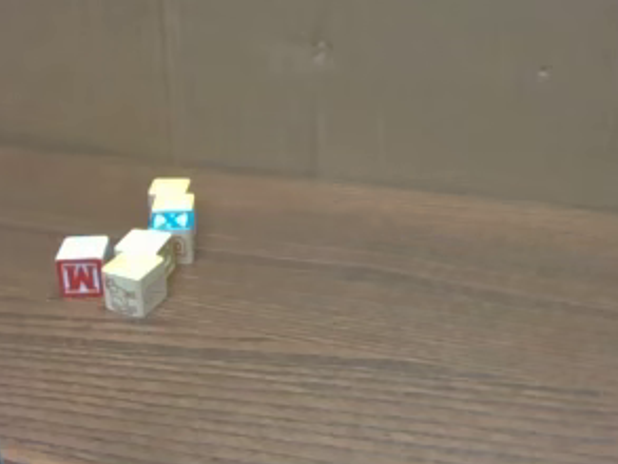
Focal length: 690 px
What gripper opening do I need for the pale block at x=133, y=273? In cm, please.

3.7

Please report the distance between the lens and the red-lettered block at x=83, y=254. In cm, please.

45.4

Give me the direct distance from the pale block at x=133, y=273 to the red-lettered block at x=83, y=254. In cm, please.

4.6

